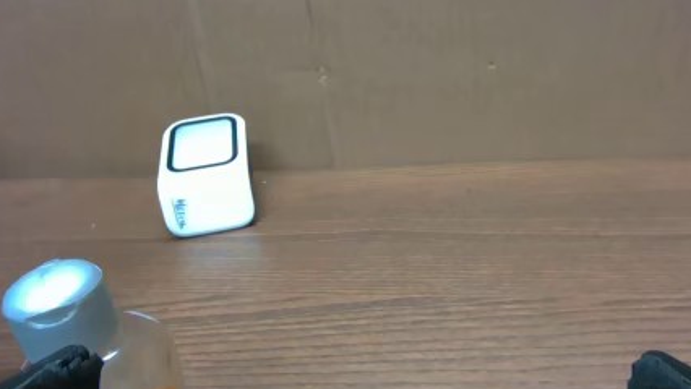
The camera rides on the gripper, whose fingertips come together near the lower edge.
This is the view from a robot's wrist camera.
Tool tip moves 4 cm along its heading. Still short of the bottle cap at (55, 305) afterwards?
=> yes
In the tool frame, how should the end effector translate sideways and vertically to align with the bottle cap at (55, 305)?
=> Shift 11.2 cm left and 4.3 cm down.
